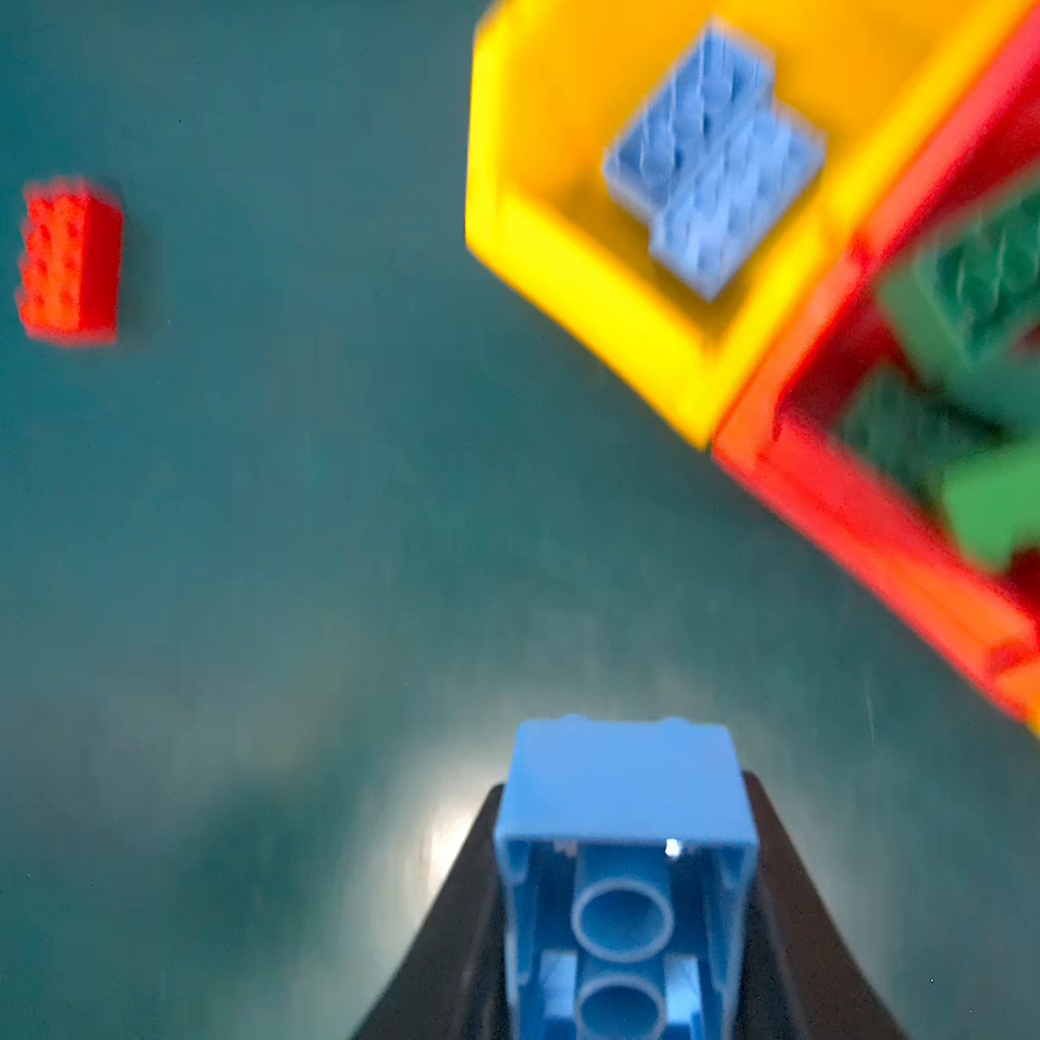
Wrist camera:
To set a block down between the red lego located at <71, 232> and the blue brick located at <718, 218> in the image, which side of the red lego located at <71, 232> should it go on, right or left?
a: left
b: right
b: right
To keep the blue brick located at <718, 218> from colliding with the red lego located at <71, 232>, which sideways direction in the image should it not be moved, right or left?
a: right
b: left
b: left
